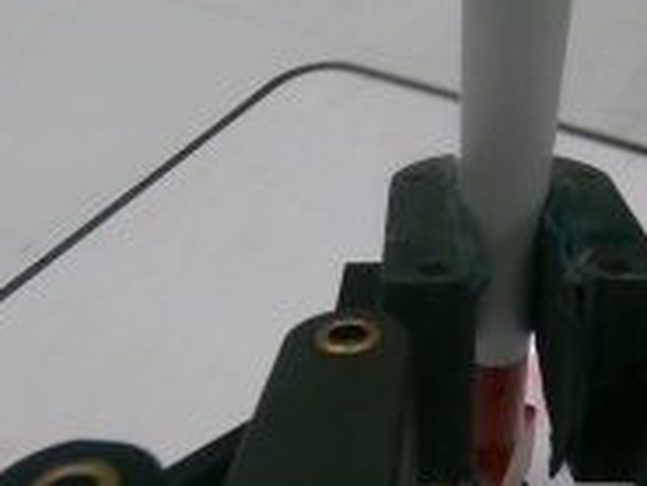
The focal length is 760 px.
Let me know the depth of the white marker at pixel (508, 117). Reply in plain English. Somewhere near 86 millimeters.
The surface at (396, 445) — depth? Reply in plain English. Close to 60 millimeters.
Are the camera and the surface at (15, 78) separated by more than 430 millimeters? no
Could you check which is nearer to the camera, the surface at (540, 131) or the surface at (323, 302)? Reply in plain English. It's the surface at (540, 131).
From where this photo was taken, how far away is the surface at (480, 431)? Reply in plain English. 105 millimeters, roughly.
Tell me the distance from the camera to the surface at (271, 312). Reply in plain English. I'd say 177 millimeters.
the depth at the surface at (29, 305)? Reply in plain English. The camera is 196 millimeters from the surface at (29, 305).
